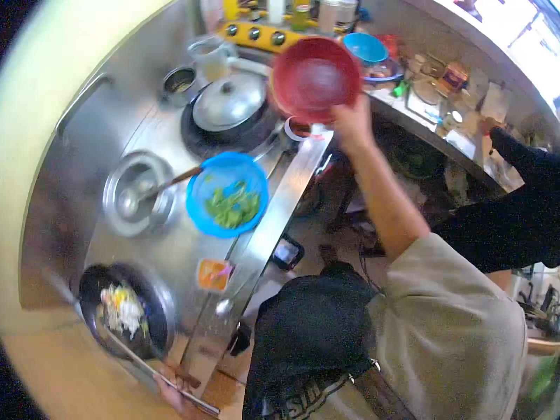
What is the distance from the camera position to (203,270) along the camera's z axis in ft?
2.040

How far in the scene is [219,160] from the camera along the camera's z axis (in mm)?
630

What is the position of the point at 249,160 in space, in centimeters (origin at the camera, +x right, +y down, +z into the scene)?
(-9.8, -15.3, 66.2)

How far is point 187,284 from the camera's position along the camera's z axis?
632 mm

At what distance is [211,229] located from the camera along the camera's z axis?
574 mm

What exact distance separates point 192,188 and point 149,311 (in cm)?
44.4

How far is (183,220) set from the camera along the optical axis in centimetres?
69.3

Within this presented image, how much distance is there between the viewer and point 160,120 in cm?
79.9

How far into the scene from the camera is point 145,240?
61.6 cm

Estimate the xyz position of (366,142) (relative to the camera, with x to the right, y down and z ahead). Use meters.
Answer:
(0.159, -0.126, 0.363)

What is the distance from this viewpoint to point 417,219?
1.060 feet

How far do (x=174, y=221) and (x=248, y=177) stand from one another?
0.969ft

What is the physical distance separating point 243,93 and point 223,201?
0.351 metres

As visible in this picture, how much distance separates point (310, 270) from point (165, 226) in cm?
86.9

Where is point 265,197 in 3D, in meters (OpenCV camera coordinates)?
(-0.040, -0.033, 0.577)

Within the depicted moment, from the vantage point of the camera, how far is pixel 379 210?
0.365 meters
